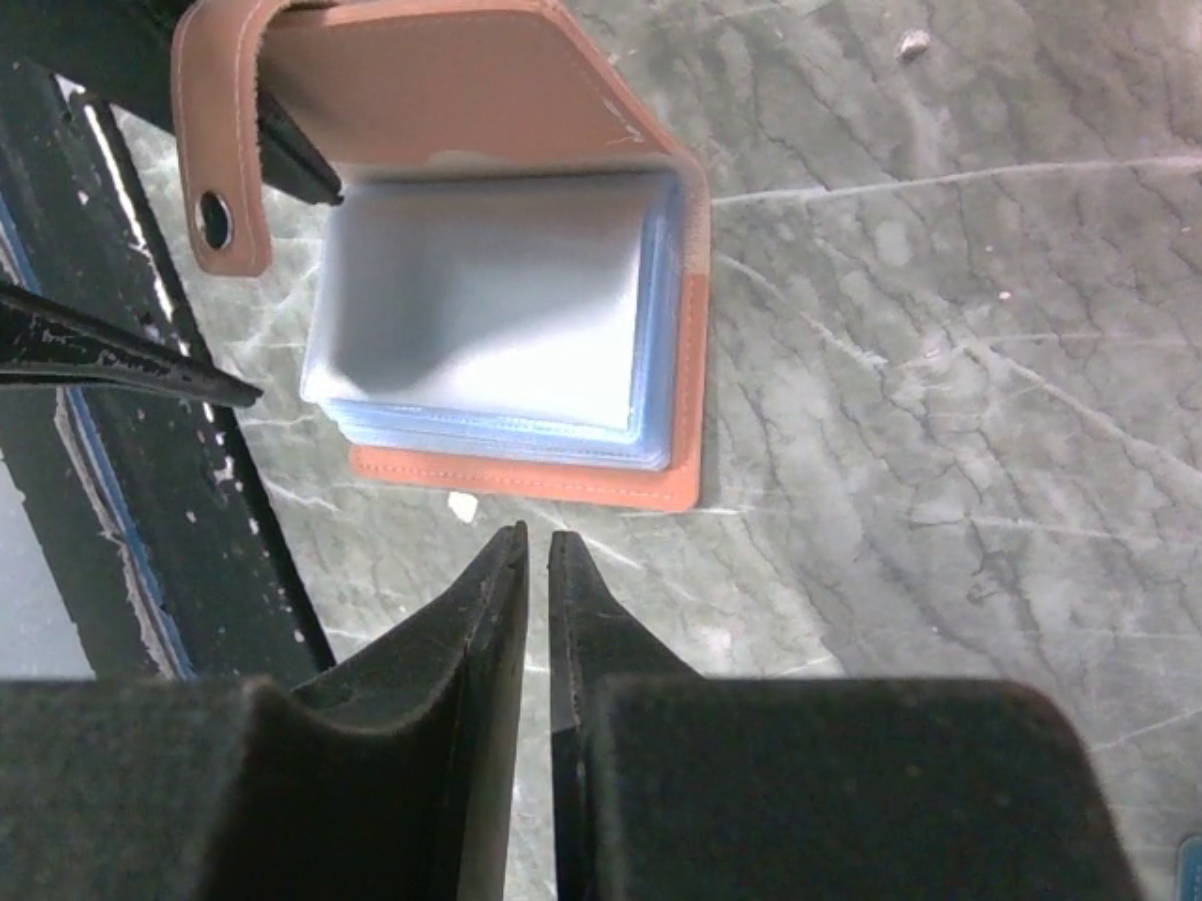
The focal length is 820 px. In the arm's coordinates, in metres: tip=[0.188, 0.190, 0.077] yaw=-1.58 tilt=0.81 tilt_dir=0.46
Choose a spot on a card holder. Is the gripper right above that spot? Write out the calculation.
Card holder: at (432, 89)
Going straight down, the gripper lands at: (661, 477)
Error right in the picture ≈ -0.025 m
Error up in the picture ≈ 0.084 m
Picture right, in the arm's axes = (cos(yaw), sin(yaw)) = (cos(-1.58), sin(-1.58)) = (-0.009, -1.000)
Picture up, in the arm's axes = (-sin(yaw), cos(yaw)) = (1.000, -0.009)
Move = error right × picture right + error up × picture up = -0.025 × (-0.009, -1.000) + 0.084 × (1.000, -0.009) = (0.084, 0.024) m
Goal = tip + move = (0.188, 0.190) + (0.084, 0.024) = (0.272, 0.214) m
Distance to move = √(0.084² + 0.024²) = 0.087 m
Lined up (within 0.02 m)? 0.087 ≥ 0.02, so no
